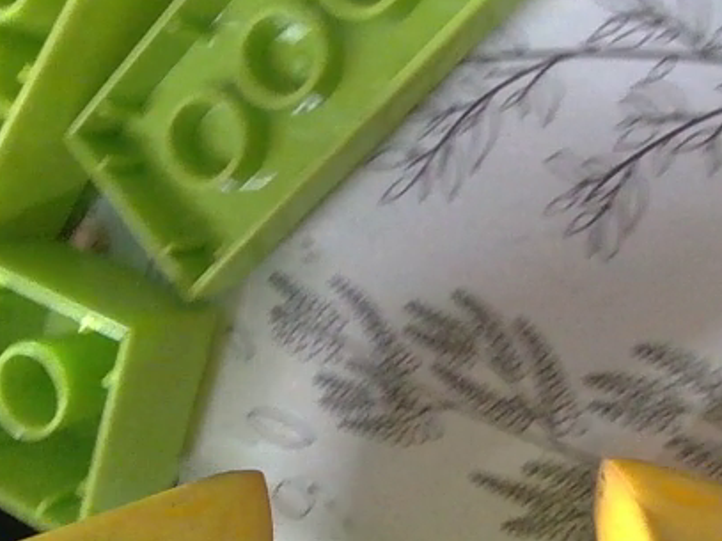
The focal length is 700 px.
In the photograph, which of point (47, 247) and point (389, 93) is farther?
point (47, 247)

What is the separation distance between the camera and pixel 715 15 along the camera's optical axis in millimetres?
81

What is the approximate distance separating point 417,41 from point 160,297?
0.053 meters

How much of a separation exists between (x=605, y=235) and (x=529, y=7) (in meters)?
0.032

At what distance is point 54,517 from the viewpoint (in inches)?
3.88

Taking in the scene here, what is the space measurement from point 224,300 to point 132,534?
4.3 cm

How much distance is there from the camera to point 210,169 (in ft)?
0.326

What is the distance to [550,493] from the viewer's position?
0.095 metres

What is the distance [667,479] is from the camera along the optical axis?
0.082 m

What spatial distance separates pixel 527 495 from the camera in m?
0.097

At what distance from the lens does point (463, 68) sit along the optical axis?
93 mm

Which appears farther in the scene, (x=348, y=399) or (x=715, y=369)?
(x=348, y=399)

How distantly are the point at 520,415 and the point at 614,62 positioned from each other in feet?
0.162

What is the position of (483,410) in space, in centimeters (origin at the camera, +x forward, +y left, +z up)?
(9.8, -1.7, -2.0)

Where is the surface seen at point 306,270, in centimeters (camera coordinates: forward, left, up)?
(10.6, 0.8, 0.0)

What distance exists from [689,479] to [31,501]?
87 millimetres

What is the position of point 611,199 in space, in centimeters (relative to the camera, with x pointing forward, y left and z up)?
(8.8, -3.3, 0.9)

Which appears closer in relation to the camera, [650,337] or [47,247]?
[650,337]

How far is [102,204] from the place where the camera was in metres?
0.119

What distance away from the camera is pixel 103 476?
0.096 metres

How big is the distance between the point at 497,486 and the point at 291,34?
6.9cm
